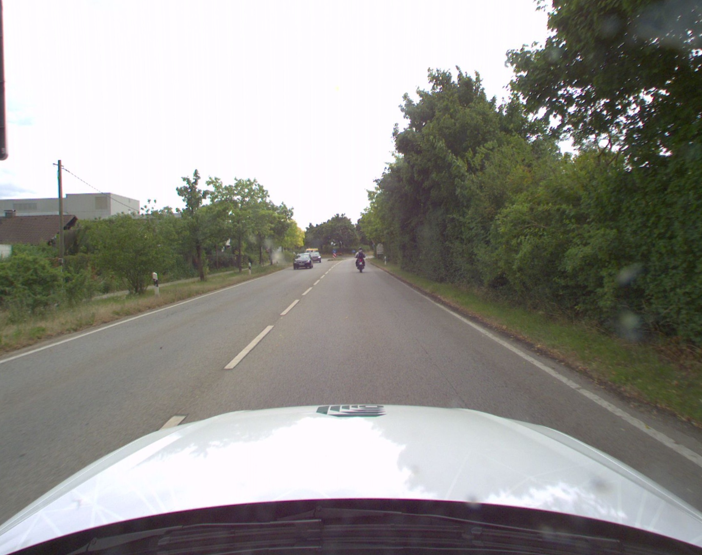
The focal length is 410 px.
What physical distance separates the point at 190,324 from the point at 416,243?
13.6 meters

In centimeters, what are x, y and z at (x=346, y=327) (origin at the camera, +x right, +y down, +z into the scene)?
(-10, 95, 823)

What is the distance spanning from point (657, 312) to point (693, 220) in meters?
1.35

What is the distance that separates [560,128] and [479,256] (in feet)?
13.9

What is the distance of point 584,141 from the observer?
6.91m

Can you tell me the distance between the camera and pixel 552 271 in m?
8.37

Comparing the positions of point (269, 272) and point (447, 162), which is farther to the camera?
point (269, 272)

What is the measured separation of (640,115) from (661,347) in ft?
10.0

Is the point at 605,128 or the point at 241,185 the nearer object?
the point at 605,128

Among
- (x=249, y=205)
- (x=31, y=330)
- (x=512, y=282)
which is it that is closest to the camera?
(x=31, y=330)

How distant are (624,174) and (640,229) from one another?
84 cm

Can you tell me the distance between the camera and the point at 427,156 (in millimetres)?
13726

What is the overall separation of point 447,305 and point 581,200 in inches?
206

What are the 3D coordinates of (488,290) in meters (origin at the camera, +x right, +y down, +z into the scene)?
(3.91, 0.33, 11.87)

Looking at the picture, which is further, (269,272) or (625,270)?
(269,272)

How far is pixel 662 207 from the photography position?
5353mm

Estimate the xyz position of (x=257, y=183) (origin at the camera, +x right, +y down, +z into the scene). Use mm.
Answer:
(-7535, -7519, 32483)

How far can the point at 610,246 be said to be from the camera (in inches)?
235

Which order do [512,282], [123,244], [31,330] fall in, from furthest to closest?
[123,244]
[512,282]
[31,330]

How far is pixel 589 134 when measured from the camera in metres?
6.16

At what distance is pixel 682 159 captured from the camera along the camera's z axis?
4899mm

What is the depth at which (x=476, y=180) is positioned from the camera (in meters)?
11.7

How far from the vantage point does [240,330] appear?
8.17 meters
